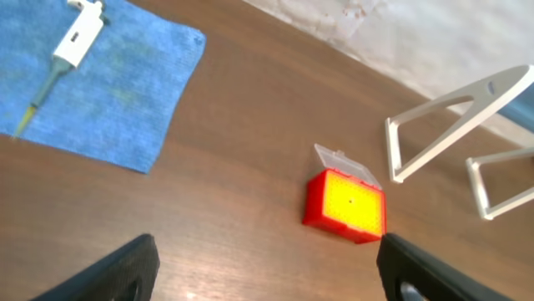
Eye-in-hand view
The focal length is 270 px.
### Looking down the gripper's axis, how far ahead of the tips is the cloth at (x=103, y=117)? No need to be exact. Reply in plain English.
It's 28 cm.

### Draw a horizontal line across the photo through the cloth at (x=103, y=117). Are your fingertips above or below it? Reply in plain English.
In the photo, the fingertips are below the cloth at (x=103, y=117).

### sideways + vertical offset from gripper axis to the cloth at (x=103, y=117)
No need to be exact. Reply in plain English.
Go 24 cm left and 5 cm down.

